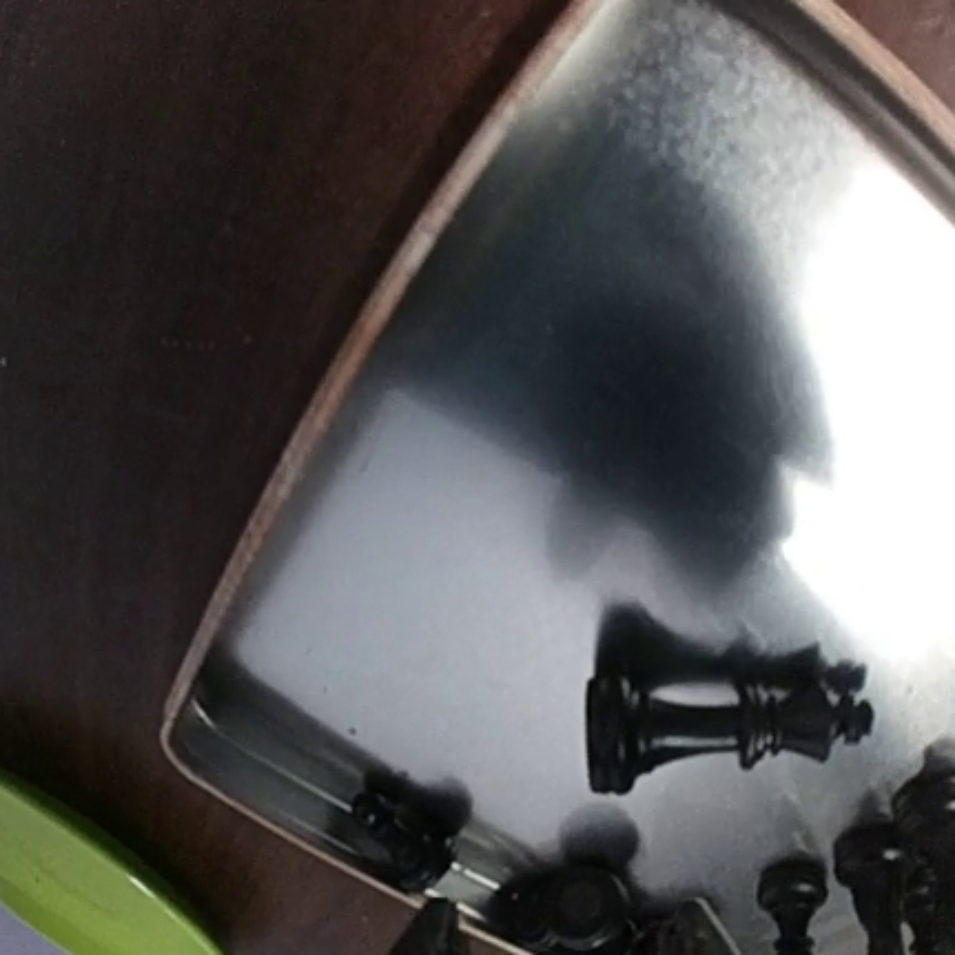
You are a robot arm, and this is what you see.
**Question:** I'm aiming for the metal tray at 730,368: left or right from here? Format: JSON
**Answer:** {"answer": "right"}

**Question:** Which way to the yellow-green bowl at 21,845 from the tool tip, left or right? Format: JSON
**Answer:** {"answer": "left"}

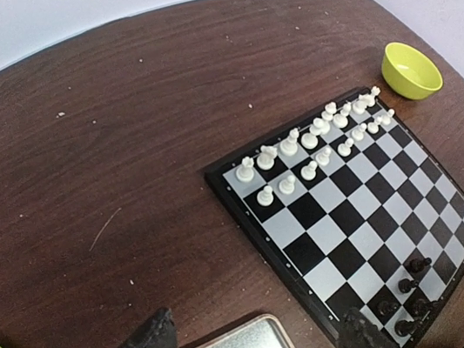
**Question:** I'm aiming for the board at 383,207: left or right from here? Format: JSON
**Answer:** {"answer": "right"}

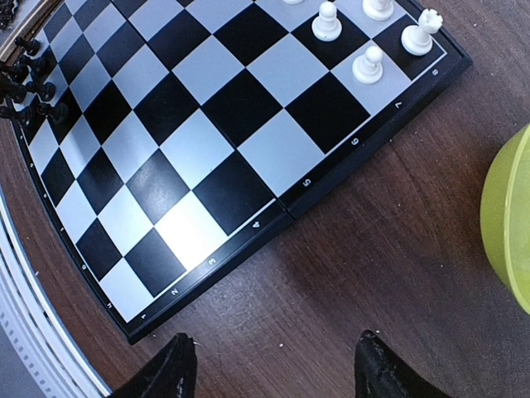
**Question:** I'm aiming for the yellow-green bowl at 505,206: left or right from here? Format: JSON
**Answer:** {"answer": "right"}

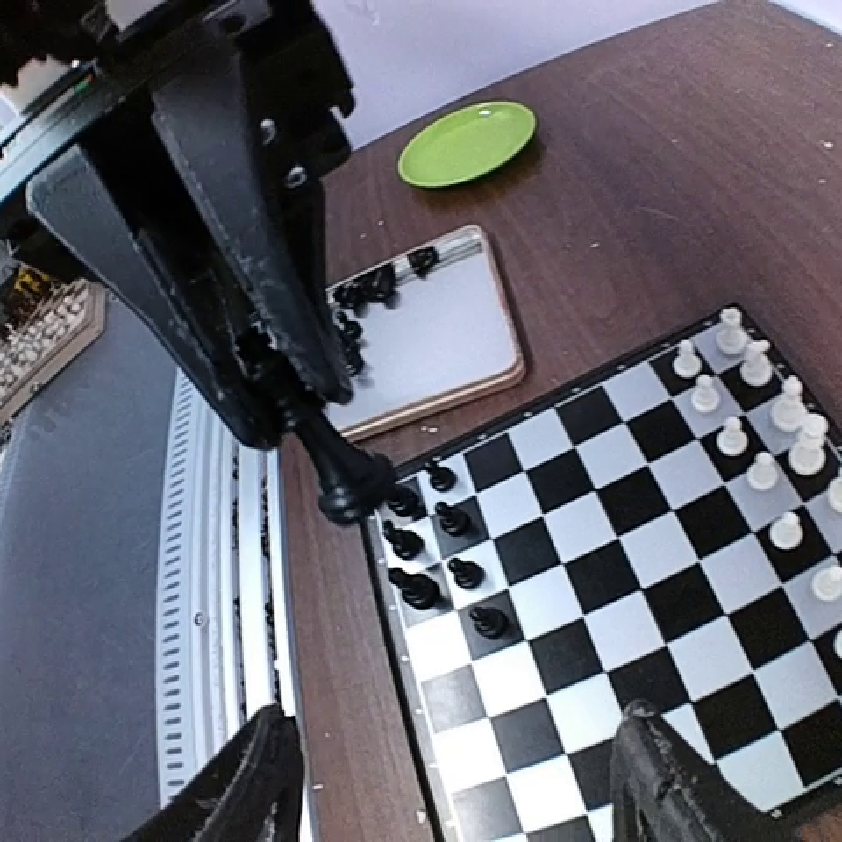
**Question:** I'm aiming for the black pawn at 418,588: left or right from here? Format: JSON
**Answer:** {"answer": "left"}

